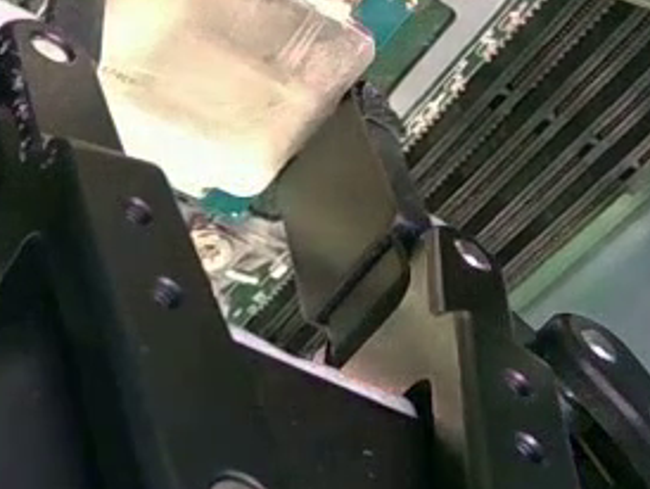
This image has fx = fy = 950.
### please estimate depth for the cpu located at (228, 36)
13.9 centimeters

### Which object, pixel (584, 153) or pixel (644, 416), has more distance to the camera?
Pixel (584, 153)

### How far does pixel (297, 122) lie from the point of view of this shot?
15.2 centimeters

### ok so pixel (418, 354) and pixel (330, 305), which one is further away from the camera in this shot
Pixel (330, 305)

